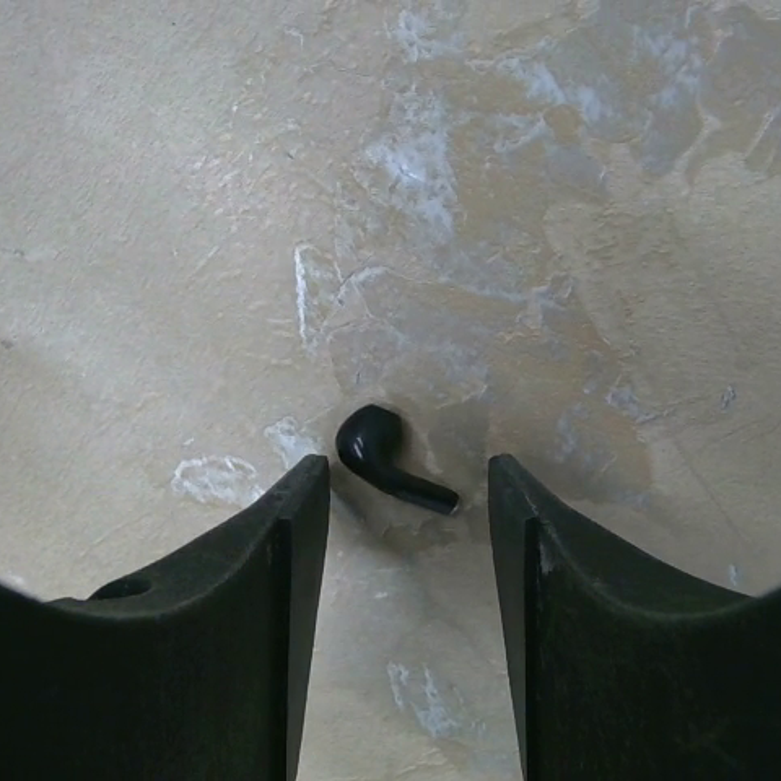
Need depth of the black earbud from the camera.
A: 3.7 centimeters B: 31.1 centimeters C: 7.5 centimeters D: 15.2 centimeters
D
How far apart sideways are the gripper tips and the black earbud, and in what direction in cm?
0.4 centimeters to the left
